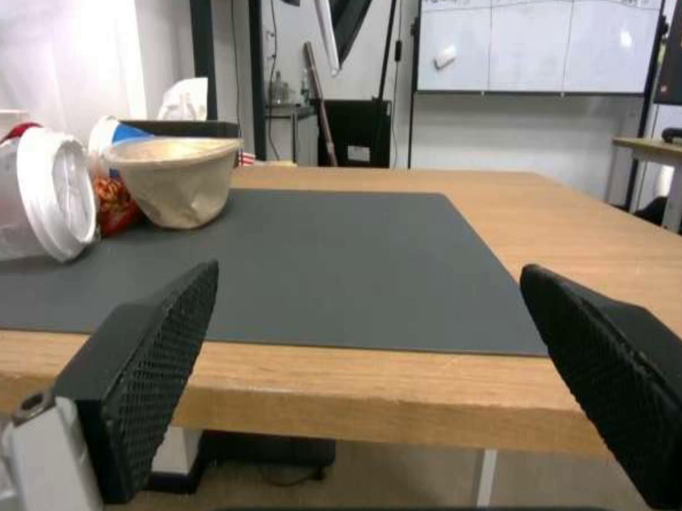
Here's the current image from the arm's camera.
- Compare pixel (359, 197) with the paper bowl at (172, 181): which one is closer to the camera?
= paper bowl at (172, 181)
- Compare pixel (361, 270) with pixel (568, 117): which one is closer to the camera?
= pixel (361, 270)
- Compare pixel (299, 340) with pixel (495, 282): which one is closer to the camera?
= pixel (299, 340)
